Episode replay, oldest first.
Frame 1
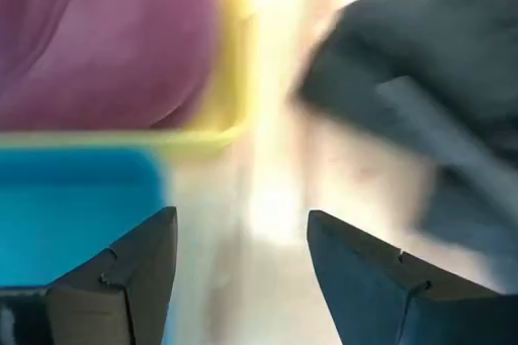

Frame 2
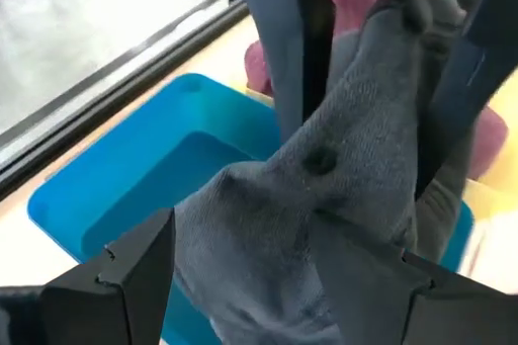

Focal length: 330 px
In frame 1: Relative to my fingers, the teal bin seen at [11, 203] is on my left.
